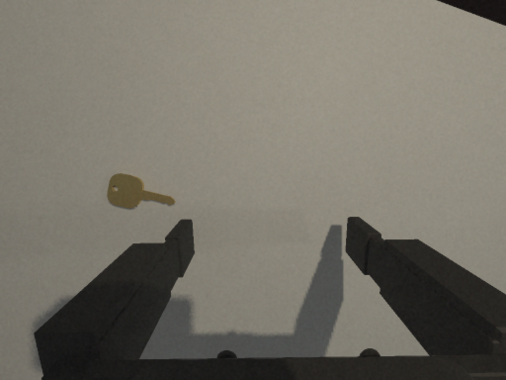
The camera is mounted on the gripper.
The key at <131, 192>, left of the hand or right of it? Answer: left
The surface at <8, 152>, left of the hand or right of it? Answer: left
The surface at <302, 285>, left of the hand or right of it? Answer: right
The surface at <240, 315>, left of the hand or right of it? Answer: left
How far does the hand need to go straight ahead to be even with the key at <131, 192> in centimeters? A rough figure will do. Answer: 1 centimeter
